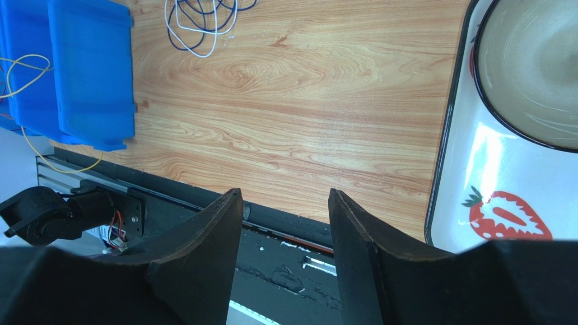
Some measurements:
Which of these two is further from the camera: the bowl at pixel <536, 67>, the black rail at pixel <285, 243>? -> black rail
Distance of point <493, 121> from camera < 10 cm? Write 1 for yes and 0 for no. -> 0
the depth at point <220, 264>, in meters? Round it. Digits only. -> 0.10
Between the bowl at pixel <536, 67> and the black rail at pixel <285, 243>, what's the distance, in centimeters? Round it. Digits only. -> 30
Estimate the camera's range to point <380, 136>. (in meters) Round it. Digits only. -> 0.30
